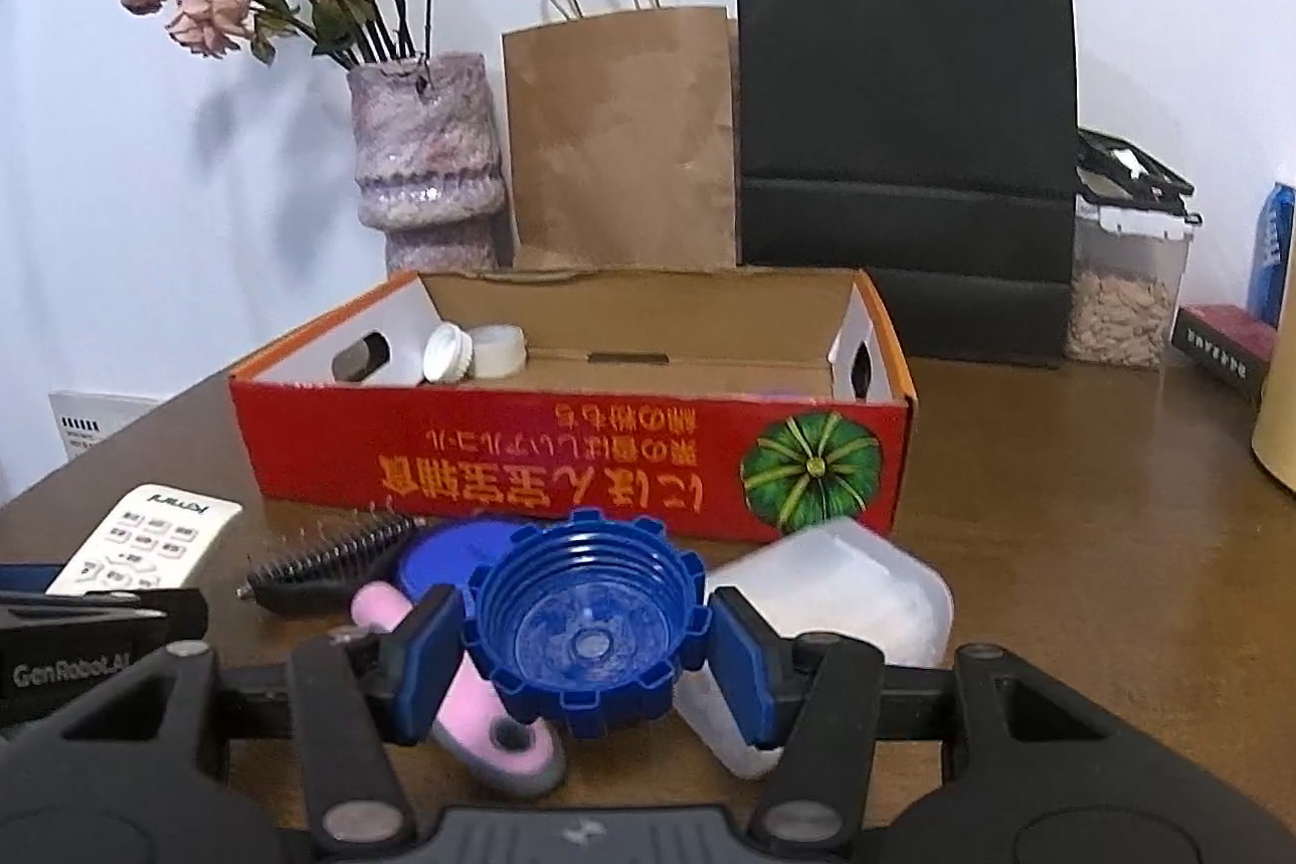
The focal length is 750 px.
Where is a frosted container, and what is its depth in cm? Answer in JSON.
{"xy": [837, 595], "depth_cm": 22.1}
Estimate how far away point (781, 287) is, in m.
0.49
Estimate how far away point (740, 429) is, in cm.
29.6
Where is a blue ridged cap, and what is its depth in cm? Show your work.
Pixel: (585, 621)
Edges: (469, 656), (704, 595)
Size in the image = sqrt((704 - 469)^2 + (656 - 595)^2) = 243 px
Real size: about 4.4 cm
Depth = focal length * real size / size in the image = 750 * 4.4 / 243 = 13.6 cm
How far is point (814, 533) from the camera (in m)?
0.25
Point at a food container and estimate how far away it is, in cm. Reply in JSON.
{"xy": [1123, 274], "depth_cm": 45.0}
